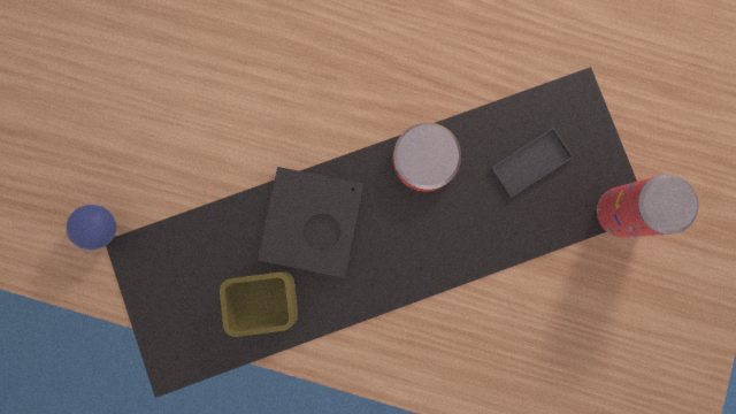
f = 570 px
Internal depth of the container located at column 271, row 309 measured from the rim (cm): 4 cm
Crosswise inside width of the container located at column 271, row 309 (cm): 6 cm
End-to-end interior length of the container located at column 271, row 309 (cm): 7 cm
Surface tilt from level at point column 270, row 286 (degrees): 0°
